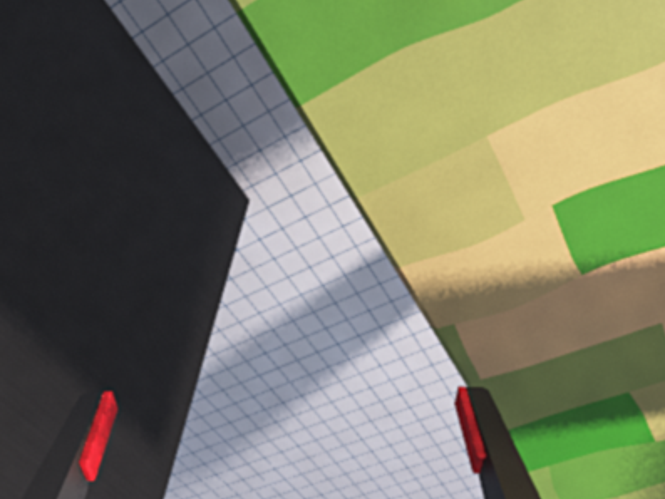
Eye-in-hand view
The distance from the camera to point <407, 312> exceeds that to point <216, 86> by 0.23 m.
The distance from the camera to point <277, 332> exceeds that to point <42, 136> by 0.54 m.
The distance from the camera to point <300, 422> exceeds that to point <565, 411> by 1.03 m.
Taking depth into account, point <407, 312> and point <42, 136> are 0.69 m apart.
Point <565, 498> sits 0.19 m from the camera.
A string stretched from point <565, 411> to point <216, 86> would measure 0.73 m.
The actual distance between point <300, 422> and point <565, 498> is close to 1.06 m.
